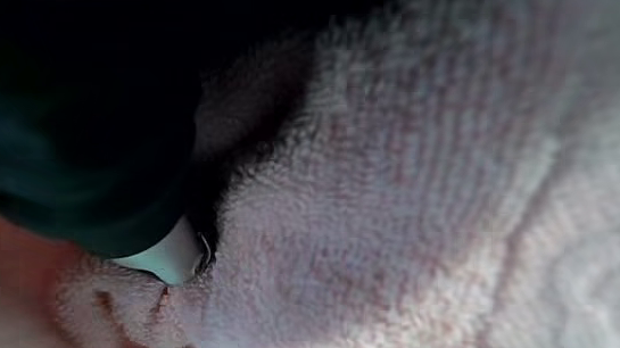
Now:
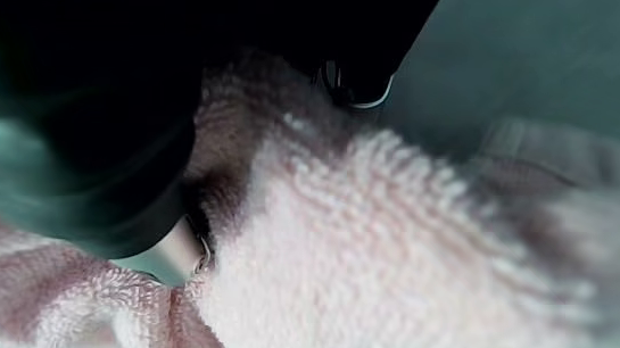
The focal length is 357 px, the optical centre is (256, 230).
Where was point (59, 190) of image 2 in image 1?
on the gripper
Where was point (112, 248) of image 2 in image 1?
on the gripper
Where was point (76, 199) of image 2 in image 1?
on the gripper
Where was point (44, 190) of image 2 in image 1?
on the gripper
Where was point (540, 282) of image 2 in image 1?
out of view
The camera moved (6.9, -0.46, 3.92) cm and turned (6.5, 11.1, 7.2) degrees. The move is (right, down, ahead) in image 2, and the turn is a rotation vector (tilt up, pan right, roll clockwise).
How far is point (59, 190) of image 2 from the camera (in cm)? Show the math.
Match in image 1: it moves with the camera, so can't triangulate
Depth ~ 7.2 cm
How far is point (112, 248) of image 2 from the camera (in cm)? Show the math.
Match in image 1: it moves with the camera, so can't triangulate
Depth ~ 8.4 cm
